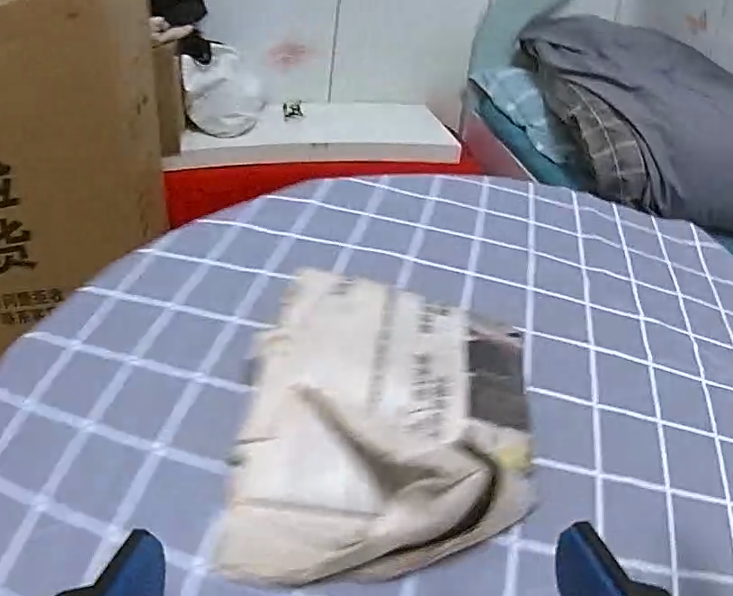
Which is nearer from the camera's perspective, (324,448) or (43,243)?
(324,448)

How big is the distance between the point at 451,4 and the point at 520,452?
1.431 metres

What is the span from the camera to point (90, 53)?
2.059 ft

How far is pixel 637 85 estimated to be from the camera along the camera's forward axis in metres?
1.012

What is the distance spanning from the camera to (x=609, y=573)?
0.083 metres

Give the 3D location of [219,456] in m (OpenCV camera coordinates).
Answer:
(-0.054, 0.057, 0.192)

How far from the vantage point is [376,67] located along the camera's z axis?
142.2 centimetres

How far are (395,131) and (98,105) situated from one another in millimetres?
780

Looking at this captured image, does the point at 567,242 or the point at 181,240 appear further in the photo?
the point at 567,242

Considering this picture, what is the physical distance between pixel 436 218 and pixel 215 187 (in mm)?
942

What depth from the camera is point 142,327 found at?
24.3 cm

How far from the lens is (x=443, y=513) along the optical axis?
0.159 m

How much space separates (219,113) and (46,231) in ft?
1.798

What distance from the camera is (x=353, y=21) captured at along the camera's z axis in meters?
1.330

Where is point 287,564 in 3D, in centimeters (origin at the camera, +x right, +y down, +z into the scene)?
(-2.5, 8.2, 15.8)

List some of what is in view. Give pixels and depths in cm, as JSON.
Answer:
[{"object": "crumpled newspaper", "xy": [385, 435], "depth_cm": 19.1}, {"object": "round table", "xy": [667, 342], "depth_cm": 27.1}, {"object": "grey folded quilt", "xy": [696, 142], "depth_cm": 92.8}, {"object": "tall cardboard box", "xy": [22, 169], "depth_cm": 70.0}]

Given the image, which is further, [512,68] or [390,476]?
[512,68]

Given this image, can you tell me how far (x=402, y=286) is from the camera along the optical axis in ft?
0.928
